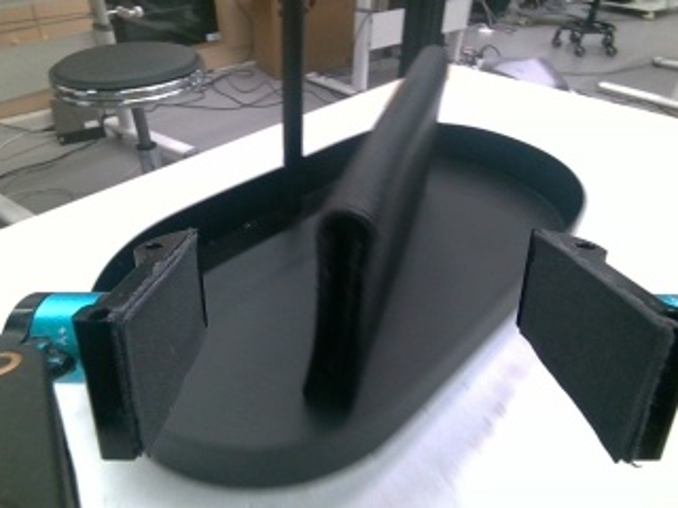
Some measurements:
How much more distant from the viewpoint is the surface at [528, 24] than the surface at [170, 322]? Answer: 132.6 in.
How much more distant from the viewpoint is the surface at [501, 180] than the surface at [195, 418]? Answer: 5.9 in.
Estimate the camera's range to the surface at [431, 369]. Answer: 6.5 in.
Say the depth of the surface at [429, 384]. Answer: 6.8 in.
